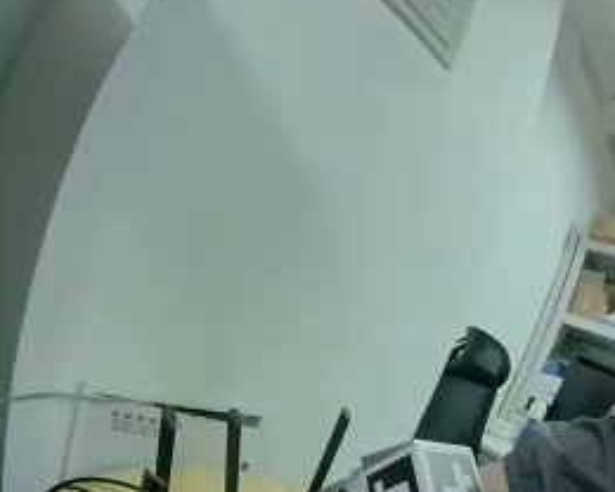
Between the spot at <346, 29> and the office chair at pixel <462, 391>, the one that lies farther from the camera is the office chair at pixel <462, 391>.
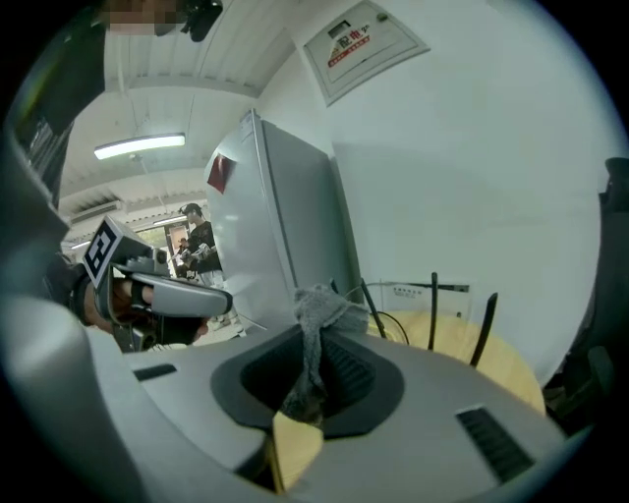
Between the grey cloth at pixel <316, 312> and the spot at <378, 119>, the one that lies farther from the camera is the spot at <378, 119>.
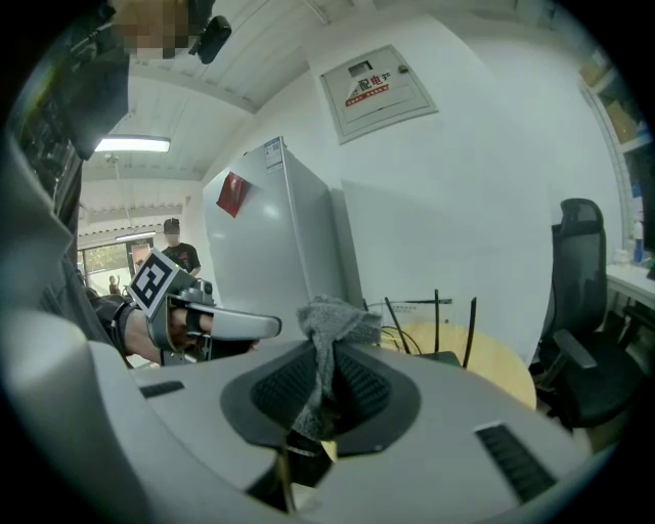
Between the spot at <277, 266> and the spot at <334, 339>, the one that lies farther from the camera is the spot at <277, 266>.
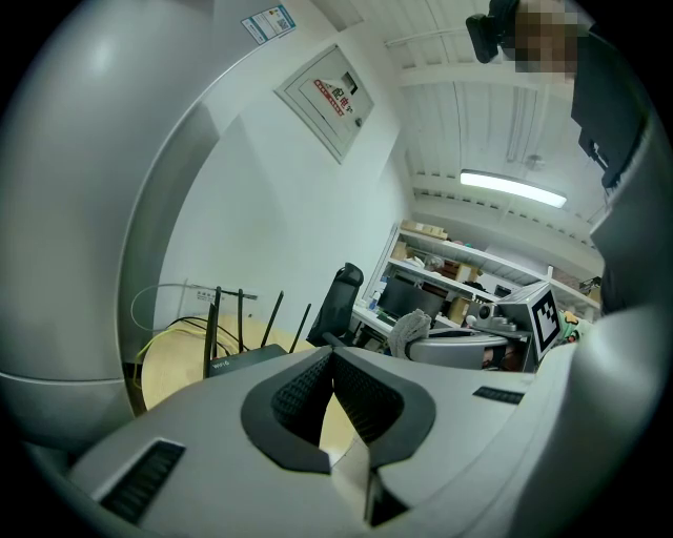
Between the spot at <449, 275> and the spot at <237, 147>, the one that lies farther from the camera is the spot at <449, 275>.
